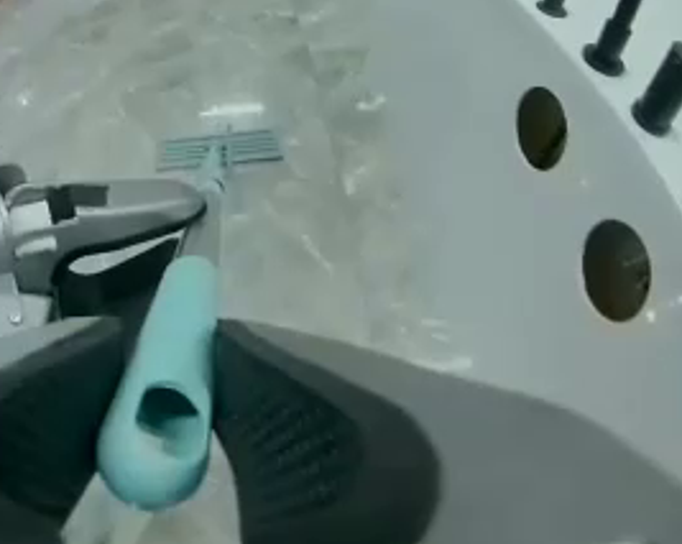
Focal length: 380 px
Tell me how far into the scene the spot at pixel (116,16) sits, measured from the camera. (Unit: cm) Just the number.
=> 119.5
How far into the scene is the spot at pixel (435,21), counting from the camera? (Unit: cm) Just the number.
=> 68.2
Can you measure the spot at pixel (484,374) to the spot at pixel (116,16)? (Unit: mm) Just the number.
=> 1761
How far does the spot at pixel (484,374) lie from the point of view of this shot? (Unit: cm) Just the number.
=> 74.6
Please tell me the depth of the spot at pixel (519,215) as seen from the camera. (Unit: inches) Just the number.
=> 23.6
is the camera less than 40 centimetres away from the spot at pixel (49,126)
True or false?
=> False.
